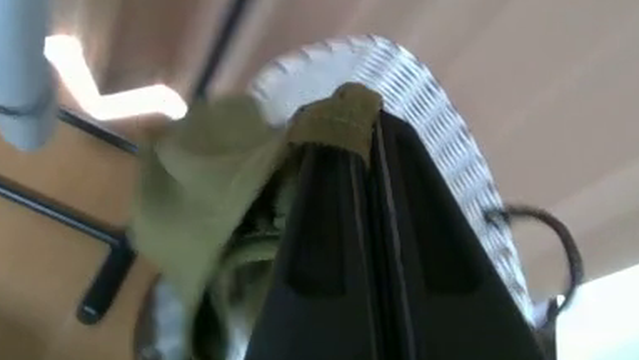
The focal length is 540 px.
| distance from camera to the spot at (110, 34) | 80.6 centimeters |
| measured depth of the spot at (211, 0) | 74.8 centimeters |
| farther one between the spot at (144, 80) and the spot at (150, 337) | The spot at (144, 80) |
| the spot at (62, 329) distance to camera | 74.5 centimeters |
| the spot at (40, 219) camera depth | 78.8 centimeters |
| the spot at (40, 197) observed depth | 79.5 centimeters |
